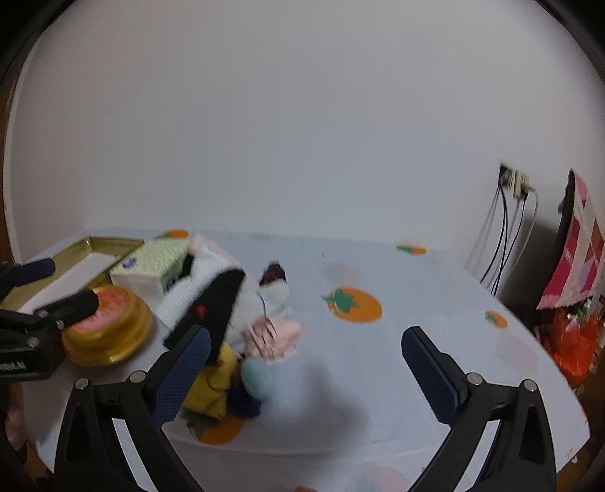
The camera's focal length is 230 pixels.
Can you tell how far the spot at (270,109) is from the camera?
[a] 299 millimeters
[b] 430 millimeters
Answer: b
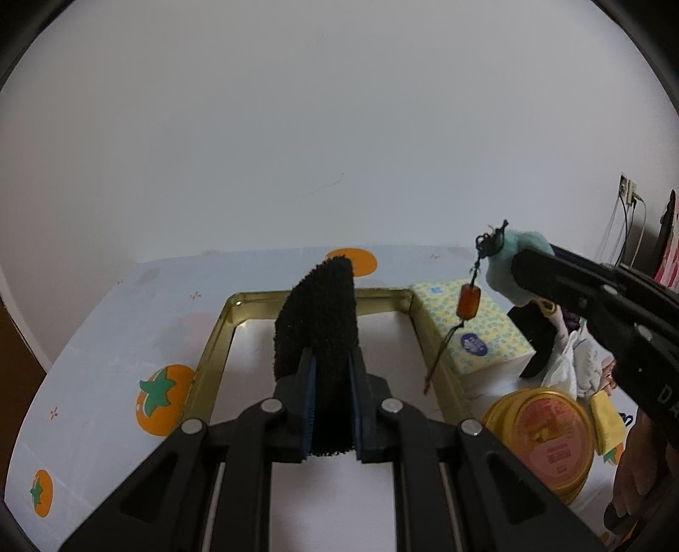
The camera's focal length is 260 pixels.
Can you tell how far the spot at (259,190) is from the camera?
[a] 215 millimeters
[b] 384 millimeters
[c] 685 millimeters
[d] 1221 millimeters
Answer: b
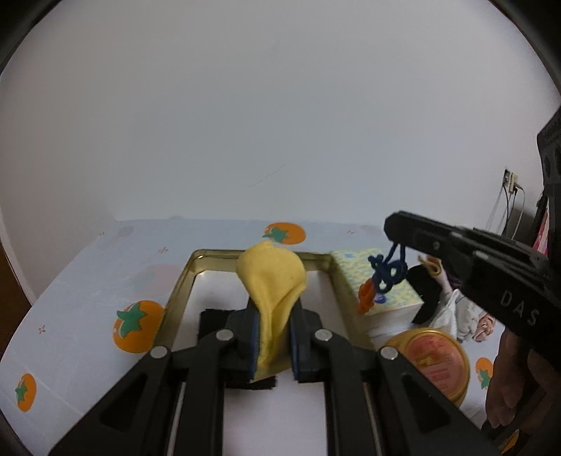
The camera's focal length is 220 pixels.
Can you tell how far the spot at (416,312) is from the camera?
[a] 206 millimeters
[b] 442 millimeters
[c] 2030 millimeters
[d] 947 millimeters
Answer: a
